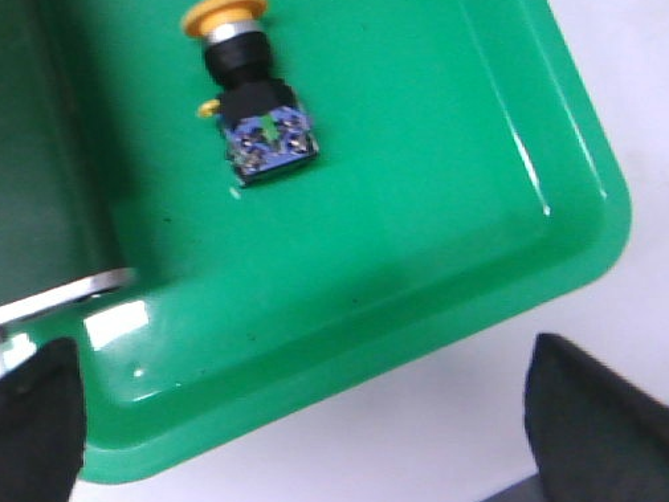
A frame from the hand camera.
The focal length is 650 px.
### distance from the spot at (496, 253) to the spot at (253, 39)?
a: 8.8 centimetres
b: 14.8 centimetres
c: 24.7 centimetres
b

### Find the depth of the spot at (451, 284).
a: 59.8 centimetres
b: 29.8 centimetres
b

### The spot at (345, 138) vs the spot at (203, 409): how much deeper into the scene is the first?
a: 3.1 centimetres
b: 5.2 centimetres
b

